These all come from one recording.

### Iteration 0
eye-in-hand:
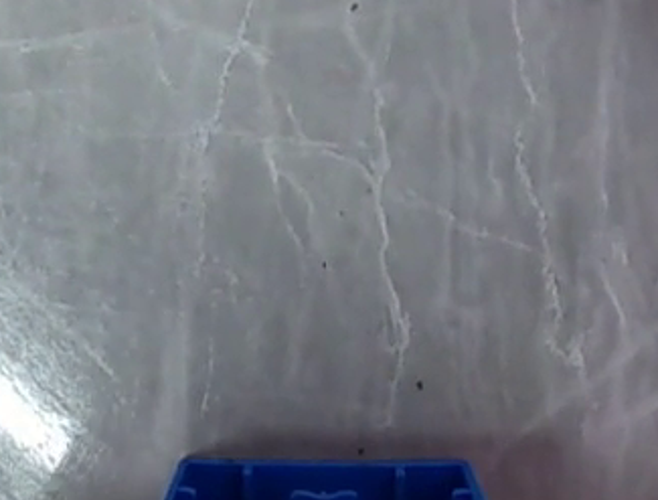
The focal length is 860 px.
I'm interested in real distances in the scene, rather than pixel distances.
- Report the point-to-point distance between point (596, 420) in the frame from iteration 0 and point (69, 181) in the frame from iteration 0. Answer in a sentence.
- The direct distance between point (596, 420) in the frame from iteration 0 and point (69, 181) in the frame from iteration 0 works out to 6.1 cm.
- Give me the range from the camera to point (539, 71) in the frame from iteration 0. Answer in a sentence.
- Relative to the camera, point (539, 71) in the frame from iteration 0 sits at a depth of 8.3 cm.

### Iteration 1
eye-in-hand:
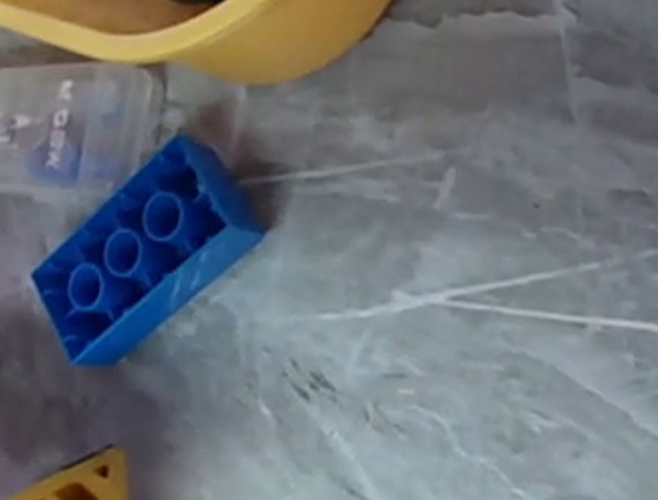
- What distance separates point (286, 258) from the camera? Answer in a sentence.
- In this image, the depth of point (286, 258) is roughly 23.3 cm.
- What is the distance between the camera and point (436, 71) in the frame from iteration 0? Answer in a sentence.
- From the lens, point (436, 71) in the frame from iteration 0 is about 8.3 cm away.
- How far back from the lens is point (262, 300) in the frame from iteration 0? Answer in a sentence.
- The scene depth at point (262, 300) in the frame from iteration 0 is 8.6 cm.
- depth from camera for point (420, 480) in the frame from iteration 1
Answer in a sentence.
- The depth of point (420, 480) in the frame from iteration 1 is 21.0 cm.
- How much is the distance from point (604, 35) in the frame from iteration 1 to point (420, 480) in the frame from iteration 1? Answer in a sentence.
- The real-world distance between point (604, 35) in the frame from iteration 1 and point (420, 480) in the frame from iteration 1 is approximately 12.1 cm.
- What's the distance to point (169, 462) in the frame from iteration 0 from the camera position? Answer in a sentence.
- In camera coordinates, point (169, 462) in the frame from iteration 0 has a depth of 8.9 cm.
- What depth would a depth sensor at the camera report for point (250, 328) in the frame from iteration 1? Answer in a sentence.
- The estimated depth of point (250, 328) in the frame from iteration 1 from the camera is 23.5 cm.
